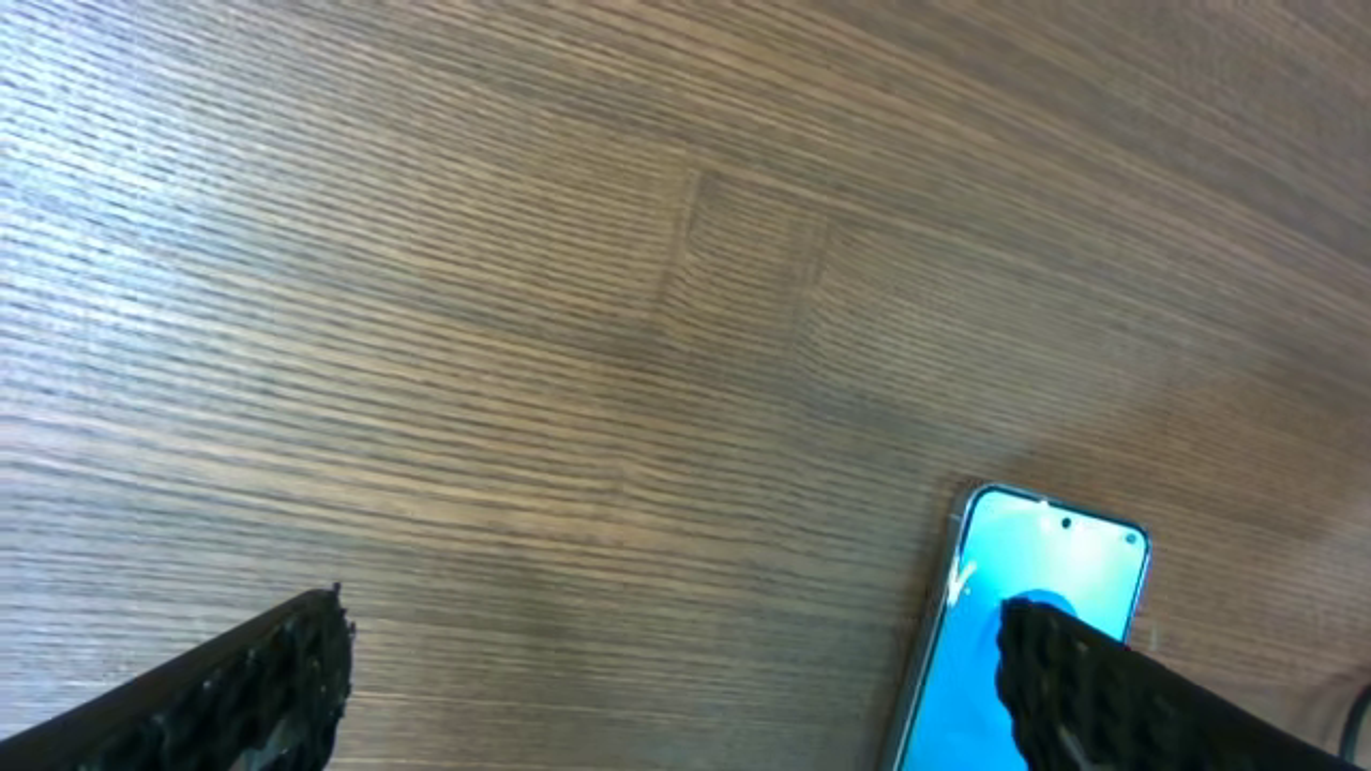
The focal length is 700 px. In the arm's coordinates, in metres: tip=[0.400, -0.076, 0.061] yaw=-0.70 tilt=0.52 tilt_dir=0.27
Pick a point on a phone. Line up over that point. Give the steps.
Phone: pixel (1040, 549)
Where the gripper would land: (588, 517)
Offset right in the picture ≈ 0.130 m
Offset up in the picture ≈ -0.016 m
Picture right, in the arm's axes = (cos(yaw), sin(yaw)) = (cos(-0.70), sin(-0.70)) = (0.765, -0.644)
Picture up, in the arm's axes = (-sin(yaw), cos(yaw)) = (0.644, 0.765)
Move = offset right · picture right + offset up · picture up = 0.130 · (0.765, -0.644) + (-0.016) · (0.644, 0.765) = (0.089, -0.096) m
Goal = tip + move = (0.400, -0.076) + (0.089, -0.096) = (0.489, -0.172) m
Distance to move = √(0.089² + (-0.096)²) = 0.131 m
Already lined up (within 0.02 m)? 0.131 ≥ 0.02, so no
